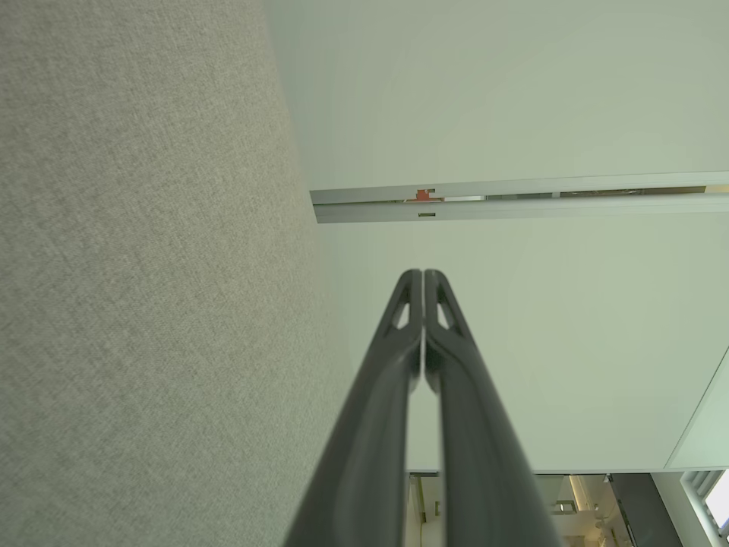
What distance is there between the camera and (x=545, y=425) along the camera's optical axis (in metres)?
1.063

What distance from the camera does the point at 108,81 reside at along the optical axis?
0.567 feet

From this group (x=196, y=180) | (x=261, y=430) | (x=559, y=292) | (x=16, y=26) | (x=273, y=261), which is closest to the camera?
(x=16, y=26)

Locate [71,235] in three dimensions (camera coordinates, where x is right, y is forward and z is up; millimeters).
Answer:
(-117, 159, 16)

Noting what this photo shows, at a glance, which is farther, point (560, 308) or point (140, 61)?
point (560, 308)

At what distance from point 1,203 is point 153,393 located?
0.107 m

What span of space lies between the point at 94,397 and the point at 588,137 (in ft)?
2.400

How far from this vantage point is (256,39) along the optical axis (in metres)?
0.306

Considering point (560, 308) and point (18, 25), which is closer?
point (18, 25)

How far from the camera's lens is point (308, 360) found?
0.392 meters

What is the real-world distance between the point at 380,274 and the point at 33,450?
72.1 centimetres

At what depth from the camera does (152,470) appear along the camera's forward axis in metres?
0.198

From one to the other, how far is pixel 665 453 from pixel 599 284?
27.76 inches

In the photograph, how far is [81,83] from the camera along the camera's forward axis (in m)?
0.161

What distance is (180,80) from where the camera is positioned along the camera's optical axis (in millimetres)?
217

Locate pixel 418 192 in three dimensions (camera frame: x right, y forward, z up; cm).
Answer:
(10.8, 72.3, 16.2)

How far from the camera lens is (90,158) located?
0.166m

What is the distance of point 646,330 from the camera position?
807 mm

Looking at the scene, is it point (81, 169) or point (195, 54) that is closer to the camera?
point (81, 169)

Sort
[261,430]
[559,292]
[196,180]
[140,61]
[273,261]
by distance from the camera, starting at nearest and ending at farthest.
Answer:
1. [140,61]
2. [196,180]
3. [261,430]
4. [273,261]
5. [559,292]

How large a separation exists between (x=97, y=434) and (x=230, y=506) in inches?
4.89

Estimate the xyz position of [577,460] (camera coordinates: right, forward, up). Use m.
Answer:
(0.690, 1.129, -0.611)

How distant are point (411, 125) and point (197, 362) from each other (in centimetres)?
56.0
